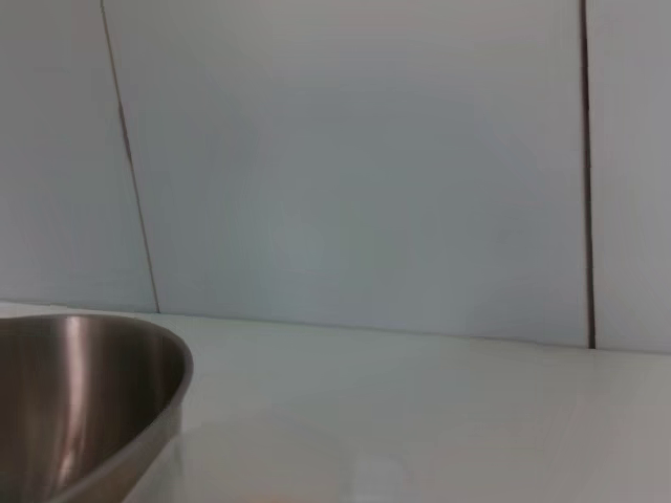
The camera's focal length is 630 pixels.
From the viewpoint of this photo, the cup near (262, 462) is 33.1 centimeters away.
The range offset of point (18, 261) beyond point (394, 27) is 29.9 centimeters.
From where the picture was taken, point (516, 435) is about 33.4 centimeters away.
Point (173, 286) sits 60.7 centimeters from the camera.
